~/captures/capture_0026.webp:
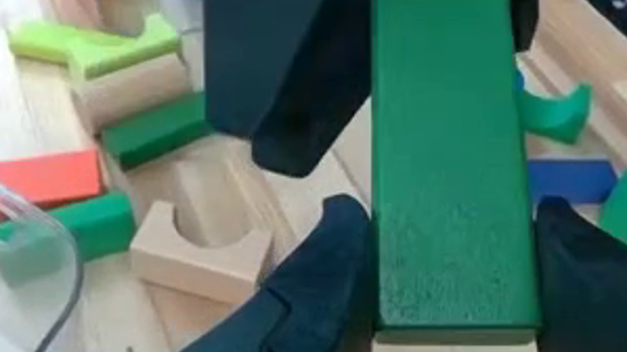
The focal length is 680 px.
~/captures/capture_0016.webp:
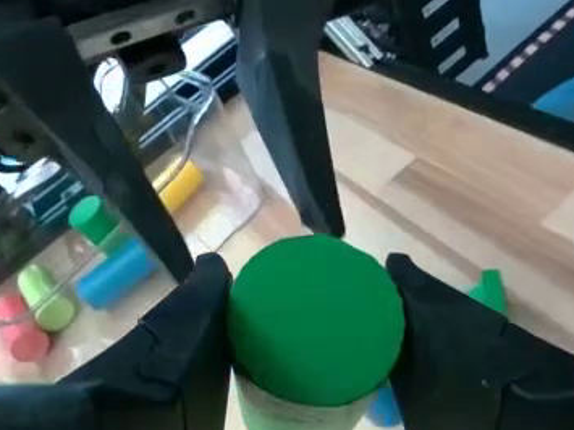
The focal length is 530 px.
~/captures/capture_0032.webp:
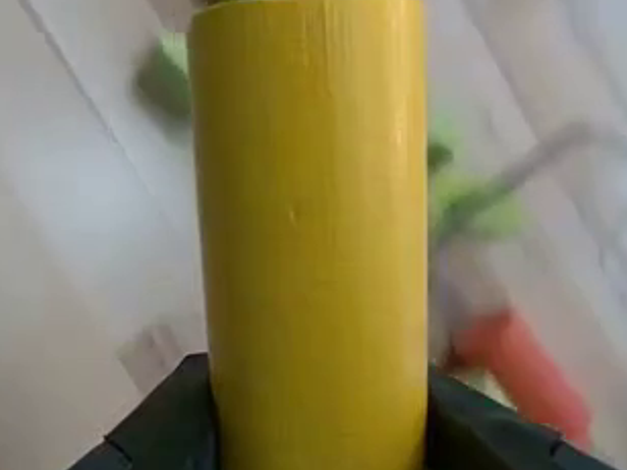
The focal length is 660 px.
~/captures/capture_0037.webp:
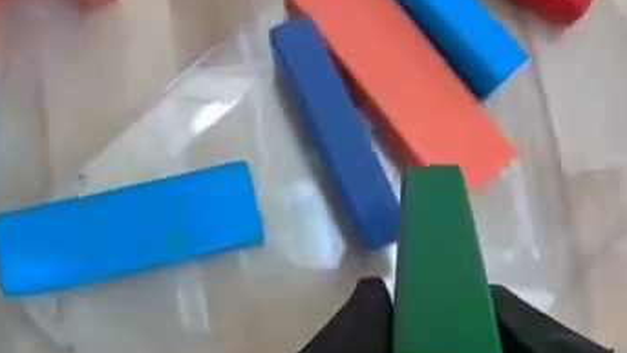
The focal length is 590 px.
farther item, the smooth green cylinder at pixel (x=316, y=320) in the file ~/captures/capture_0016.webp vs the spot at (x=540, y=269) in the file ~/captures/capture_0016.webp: the spot at (x=540, y=269) in the file ~/captures/capture_0016.webp
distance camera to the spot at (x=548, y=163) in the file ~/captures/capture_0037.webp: 21.3cm
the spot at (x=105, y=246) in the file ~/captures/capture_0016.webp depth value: 40.3cm
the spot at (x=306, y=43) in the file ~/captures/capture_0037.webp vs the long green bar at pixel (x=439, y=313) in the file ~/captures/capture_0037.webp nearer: the long green bar at pixel (x=439, y=313) in the file ~/captures/capture_0037.webp
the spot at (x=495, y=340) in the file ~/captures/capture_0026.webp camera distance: 9.7cm
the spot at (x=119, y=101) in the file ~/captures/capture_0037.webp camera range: 21.3cm
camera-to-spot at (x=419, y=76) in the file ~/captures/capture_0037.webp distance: 19.8cm
